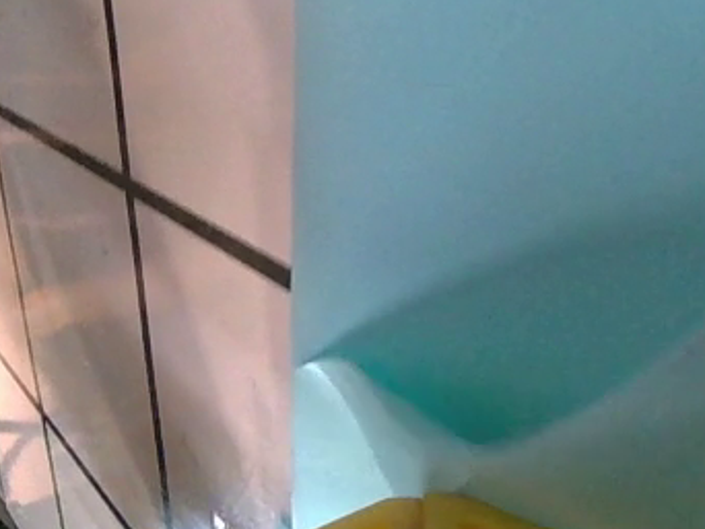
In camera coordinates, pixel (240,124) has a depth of 0.115 m.
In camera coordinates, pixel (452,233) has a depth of 0.083 m.
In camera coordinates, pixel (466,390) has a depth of 0.087 m.
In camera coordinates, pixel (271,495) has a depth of 0.137 m.
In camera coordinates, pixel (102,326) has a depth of 0.192 m.
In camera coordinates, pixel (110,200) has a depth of 0.167 m.
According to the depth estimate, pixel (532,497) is 0.082 m from the camera.
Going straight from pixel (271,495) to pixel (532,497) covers 0.065 m.
